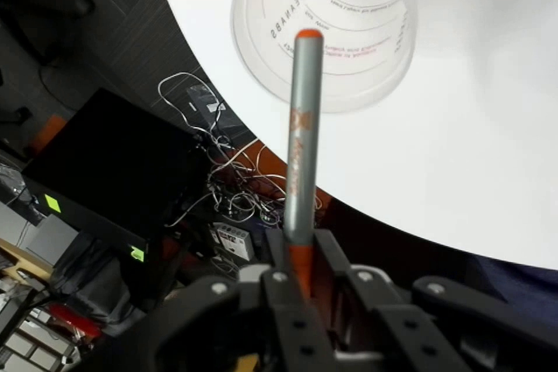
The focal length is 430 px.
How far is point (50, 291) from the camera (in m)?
1.97
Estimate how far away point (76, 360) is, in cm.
261.4
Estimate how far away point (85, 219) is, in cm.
181.9
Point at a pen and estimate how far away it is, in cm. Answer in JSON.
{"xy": [304, 140], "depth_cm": 15.8}
